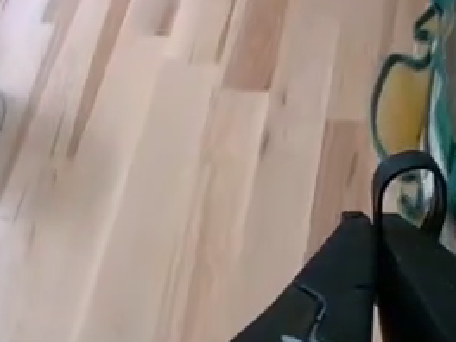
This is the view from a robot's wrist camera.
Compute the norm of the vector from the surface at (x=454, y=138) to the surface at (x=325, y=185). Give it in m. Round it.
0.17
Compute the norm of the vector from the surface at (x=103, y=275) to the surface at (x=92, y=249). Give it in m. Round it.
0.02
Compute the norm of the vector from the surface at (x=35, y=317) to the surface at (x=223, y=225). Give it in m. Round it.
0.14
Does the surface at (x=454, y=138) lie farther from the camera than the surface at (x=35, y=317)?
nope
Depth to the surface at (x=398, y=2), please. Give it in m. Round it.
0.45
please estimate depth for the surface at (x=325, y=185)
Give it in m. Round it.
0.40
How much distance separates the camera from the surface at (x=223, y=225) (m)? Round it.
0.40
